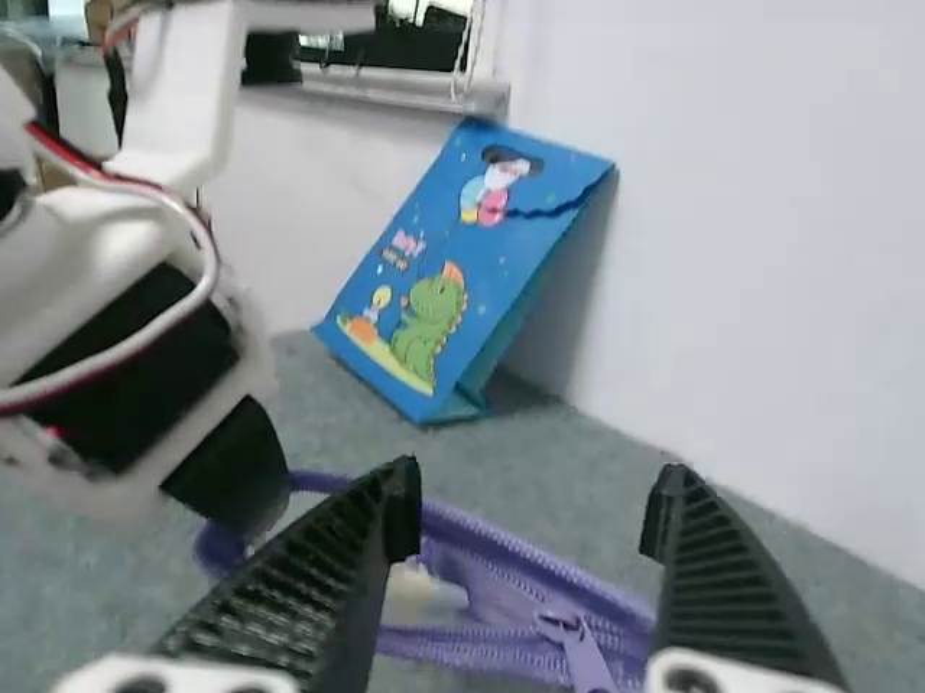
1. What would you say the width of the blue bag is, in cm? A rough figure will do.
25
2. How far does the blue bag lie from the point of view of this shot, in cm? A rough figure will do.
54
